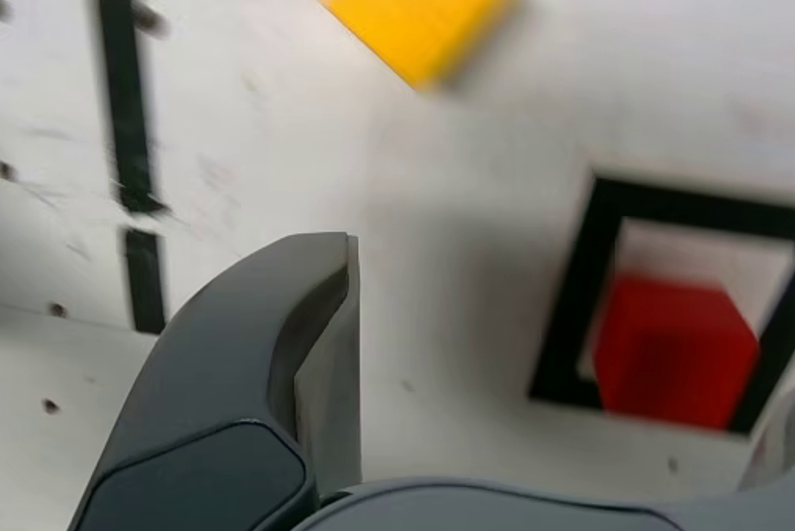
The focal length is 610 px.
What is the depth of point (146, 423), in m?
0.076
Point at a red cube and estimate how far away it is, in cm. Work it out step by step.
Position in the image: (676, 351)
Opposite edges: (665, 421), (687, 284)
Size in pixels = √((687 − 665)² + (421 − 284)²) = 139 px
Actual size ≈ 5.0 cm
Distance = focal length × actual size / size in pixels = 610 × 5.0 / 139 = 21.9 cm
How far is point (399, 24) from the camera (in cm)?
17.1
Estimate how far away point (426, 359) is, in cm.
27.1
